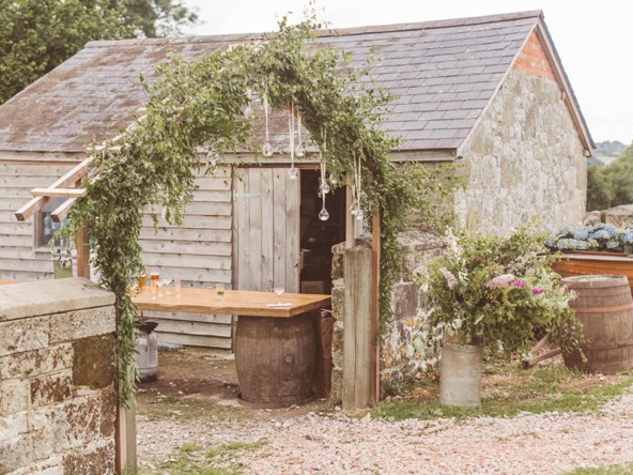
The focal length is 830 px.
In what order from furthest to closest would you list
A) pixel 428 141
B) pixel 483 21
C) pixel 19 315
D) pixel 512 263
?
1. pixel 483 21
2. pixel 428 141
3. pixel 512 263
4. pixel 19 315

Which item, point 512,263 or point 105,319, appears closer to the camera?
point 105,319

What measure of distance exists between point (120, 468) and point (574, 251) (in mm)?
6097

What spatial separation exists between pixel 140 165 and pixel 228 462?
2.43 metres

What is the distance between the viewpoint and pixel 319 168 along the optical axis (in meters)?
9.99

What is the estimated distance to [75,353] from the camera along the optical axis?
16.7 feet

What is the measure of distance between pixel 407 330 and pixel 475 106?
319 centimetres

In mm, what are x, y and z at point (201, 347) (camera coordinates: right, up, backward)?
(-1579, -1505, -11444)

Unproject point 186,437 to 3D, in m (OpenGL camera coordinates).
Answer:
(-1.12, -1.73, -7.22)

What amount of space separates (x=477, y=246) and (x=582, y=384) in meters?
1.85

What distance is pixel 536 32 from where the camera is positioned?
12.5 m

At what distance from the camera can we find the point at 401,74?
1149 centimetres

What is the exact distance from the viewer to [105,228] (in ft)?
17.2

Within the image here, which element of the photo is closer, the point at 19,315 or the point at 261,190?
the point at 19,315

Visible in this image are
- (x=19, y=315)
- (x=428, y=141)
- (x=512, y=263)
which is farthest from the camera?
(x=428, y=141)

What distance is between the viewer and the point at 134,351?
545 cm

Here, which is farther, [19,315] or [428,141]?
[428,141]

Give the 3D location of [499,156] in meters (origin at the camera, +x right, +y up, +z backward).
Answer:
(2.50, 1.10, -11.35)

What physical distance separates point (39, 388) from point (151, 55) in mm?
10135

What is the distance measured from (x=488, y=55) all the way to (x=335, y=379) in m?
5.51

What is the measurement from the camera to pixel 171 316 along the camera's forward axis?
11.6 m

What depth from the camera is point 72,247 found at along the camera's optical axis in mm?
11122

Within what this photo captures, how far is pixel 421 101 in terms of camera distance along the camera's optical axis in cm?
1067
